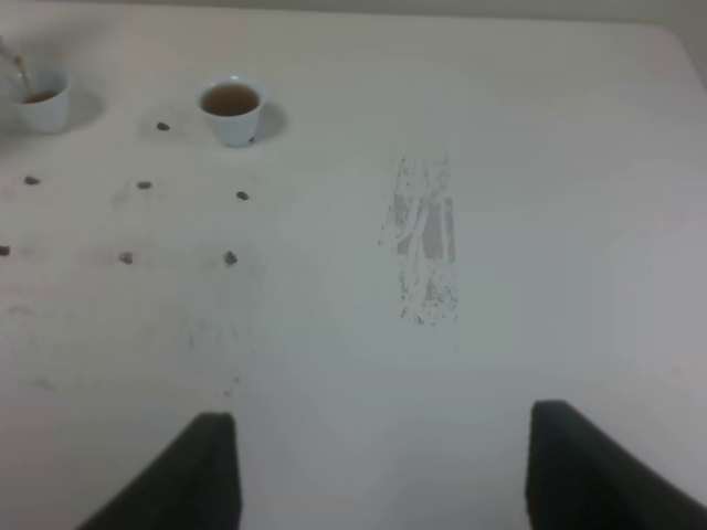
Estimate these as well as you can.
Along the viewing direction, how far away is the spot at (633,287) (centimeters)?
46.8

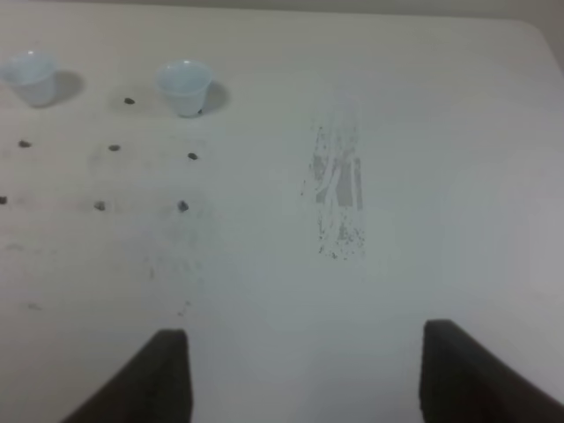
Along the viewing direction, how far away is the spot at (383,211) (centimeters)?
47.9

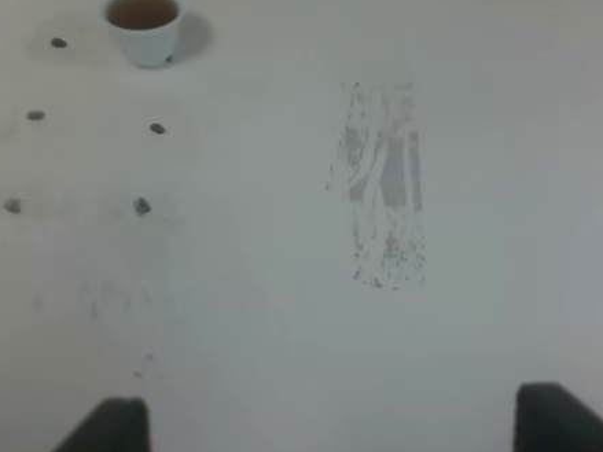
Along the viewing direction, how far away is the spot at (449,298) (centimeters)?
44.2

